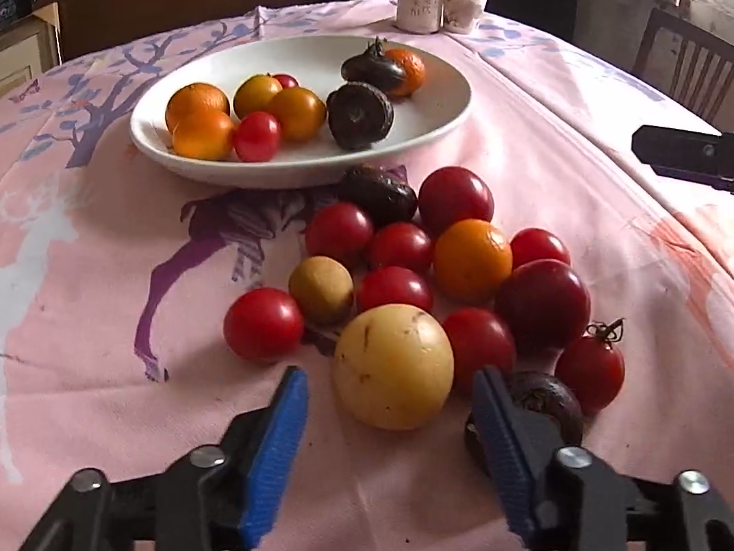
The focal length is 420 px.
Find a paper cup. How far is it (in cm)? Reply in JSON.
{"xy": [465, 3], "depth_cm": 50.4}
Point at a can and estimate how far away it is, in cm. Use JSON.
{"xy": [420, 1], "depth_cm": 49.4}
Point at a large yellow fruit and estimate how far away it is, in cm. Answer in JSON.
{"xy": [394, 365], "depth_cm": 12.6}
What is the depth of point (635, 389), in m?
0.156
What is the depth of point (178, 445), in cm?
13.4
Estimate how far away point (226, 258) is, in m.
0.202
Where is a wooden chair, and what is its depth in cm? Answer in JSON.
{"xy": [704, 69], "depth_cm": 68.7}
